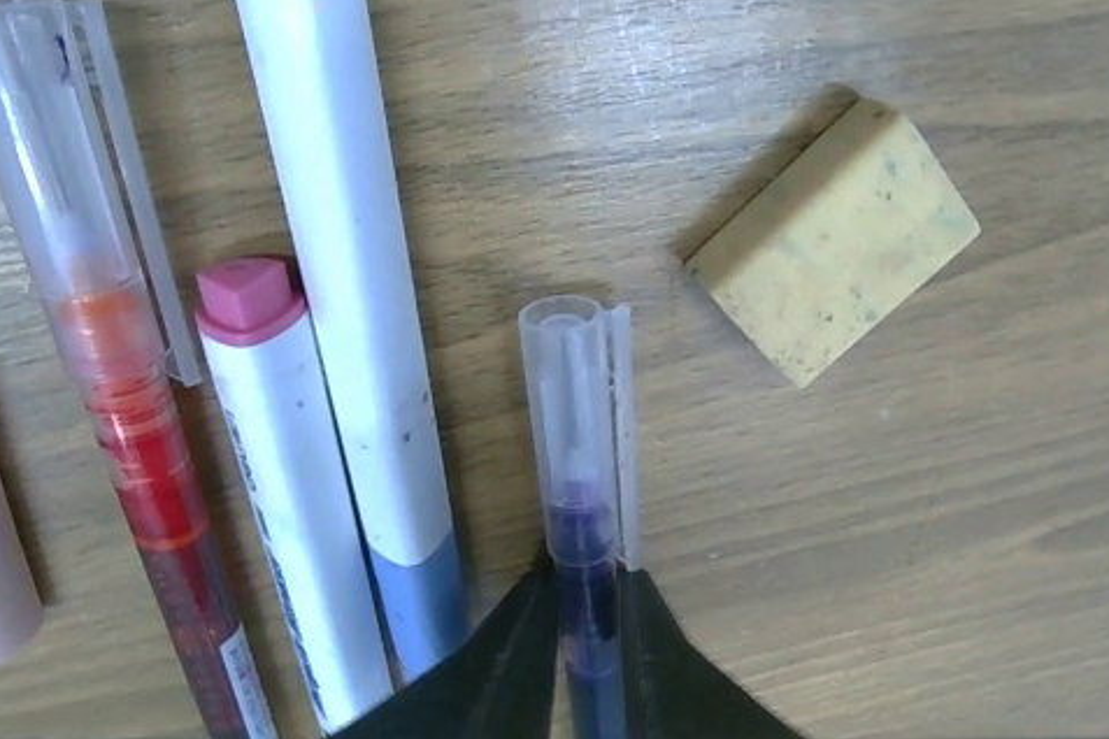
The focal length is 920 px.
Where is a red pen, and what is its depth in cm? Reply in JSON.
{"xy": [112, 347], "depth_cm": 10.5}
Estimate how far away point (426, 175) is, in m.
0.11
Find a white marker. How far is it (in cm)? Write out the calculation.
Pixel: (345, 207)
Edges: (306, 292), (410, 267)
Span in the image = sqrt((410 - 306)**2 + (292 - 267)**2) = 107 px
True span ~ 1.3 cm
Distance from the camera = focal length * true span / span in the image = 920 * 1.3 / 107 = 11.2 cm
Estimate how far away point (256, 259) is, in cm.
10.9
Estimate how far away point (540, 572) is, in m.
0.14
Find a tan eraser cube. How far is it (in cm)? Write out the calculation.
Pixel: (833, 245)
Edges: (742, 329), (931, 153)
Span in the image = sqrt((931 - 742)**2 + (329 - 153)**2) = 258 px
True span ~ 3.1 cm
Distance from the camera = focal length * true span / span in the image = 920 * 3.1 / 258 = 11.1 cm
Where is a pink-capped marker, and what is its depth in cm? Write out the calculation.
Pixel: (289, 486)
Edges: (252, 504), (346, 479)
Span in the image = sqrt((346 - 252)**2 + (504 - 479)**2) = 97 px
True span ~ 1.3 cm
Distance from the camera = focal length * true span / span in the image = 920 * 1.3 / 97 = 12.3 cm
